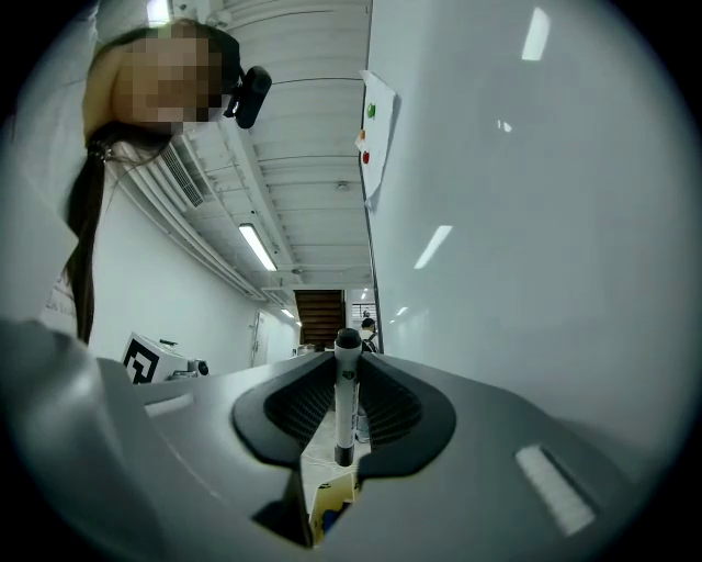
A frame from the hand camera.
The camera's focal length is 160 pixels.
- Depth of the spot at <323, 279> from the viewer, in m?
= 3.60
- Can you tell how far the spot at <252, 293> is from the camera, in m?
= 3.58
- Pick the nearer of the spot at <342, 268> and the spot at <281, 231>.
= spot at <281, 231>
